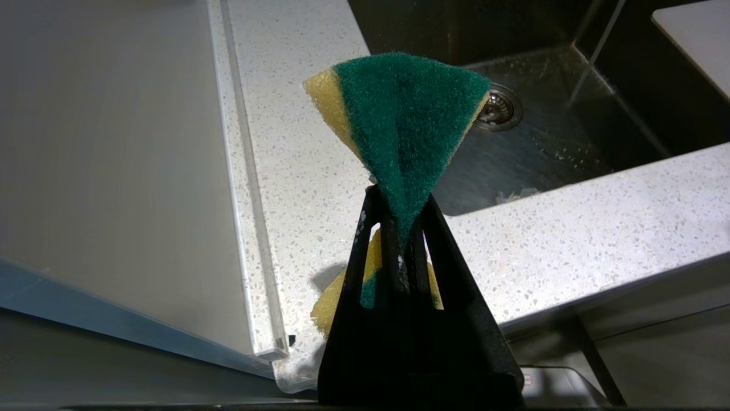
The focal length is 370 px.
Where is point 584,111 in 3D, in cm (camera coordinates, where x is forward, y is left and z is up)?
(64.8, -38.8, 17.6)

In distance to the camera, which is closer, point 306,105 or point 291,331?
point 291,331

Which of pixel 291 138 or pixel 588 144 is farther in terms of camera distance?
pixel 588 144

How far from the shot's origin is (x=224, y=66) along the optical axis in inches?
13.12

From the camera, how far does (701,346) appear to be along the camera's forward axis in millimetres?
666

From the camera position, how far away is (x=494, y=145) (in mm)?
627

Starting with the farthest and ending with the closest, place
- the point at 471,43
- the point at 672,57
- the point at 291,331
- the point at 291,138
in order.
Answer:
the point at 471,43
the point at 672,57
the point at 291,138
the point at 291,331

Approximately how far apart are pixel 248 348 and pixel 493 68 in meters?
0.674

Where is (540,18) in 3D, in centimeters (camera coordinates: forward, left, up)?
(65.6, -31.5, 34.5)

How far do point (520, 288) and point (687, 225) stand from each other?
0.536 ft

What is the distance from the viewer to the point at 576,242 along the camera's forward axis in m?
0.301

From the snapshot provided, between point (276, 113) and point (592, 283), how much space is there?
1.029 ft

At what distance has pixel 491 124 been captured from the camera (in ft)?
2.130

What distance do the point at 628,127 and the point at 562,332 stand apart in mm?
626

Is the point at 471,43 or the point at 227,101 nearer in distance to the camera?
the point at 227,101

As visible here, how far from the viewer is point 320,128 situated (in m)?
0.354

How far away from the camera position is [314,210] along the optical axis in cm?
31.2

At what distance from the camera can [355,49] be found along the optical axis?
410mm

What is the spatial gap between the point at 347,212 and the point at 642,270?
242 mm

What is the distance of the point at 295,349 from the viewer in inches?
10.29

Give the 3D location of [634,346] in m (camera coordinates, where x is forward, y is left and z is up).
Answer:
(0.819, -0.606, -0.305)

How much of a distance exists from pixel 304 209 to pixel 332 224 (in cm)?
2.8

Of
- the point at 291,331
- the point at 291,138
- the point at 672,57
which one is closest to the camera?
the point at 291,331
